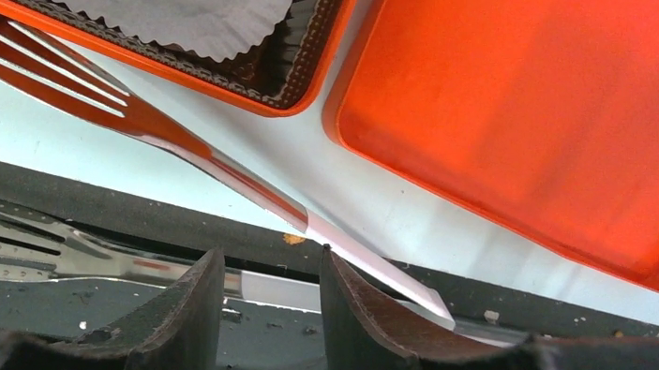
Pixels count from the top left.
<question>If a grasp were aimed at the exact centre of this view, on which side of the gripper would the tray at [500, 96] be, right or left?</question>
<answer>Right.</answer>
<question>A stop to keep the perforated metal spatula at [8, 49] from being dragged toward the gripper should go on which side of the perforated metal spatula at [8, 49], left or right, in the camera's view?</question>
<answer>Right.</answer>
